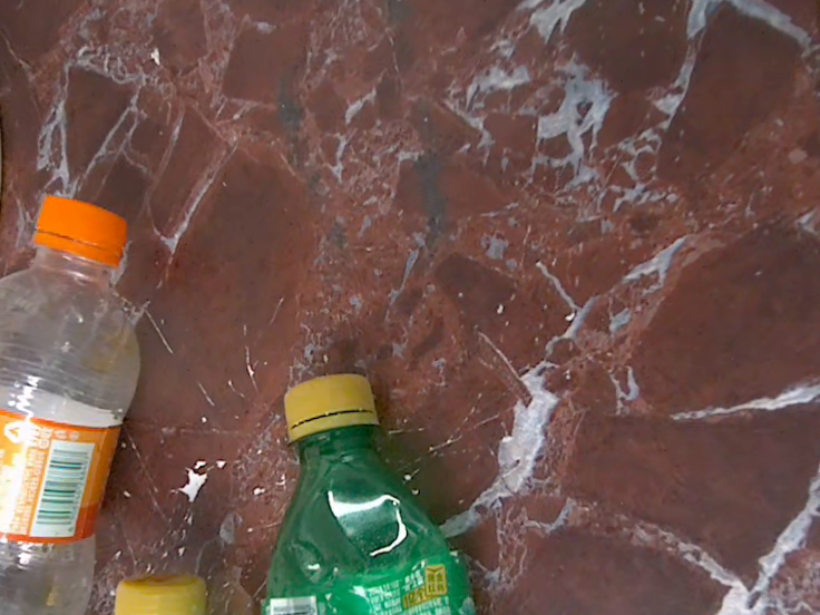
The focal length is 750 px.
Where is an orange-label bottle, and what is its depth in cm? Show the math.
Location: (25, 471)
Edge pixels: (10, 538), (33, 418)
Apparent size = sqrt((33 - 10)**2 + (538 - 418)**2) = 122 px
Physical size ~ 4.0 cm
Depth = focal length * physical size / apparent size = 750 * 4.0 / 122 = 24.6 cm
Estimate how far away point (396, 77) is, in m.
0.271
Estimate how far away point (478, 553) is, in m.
0.252
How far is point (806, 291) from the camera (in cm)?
21.9
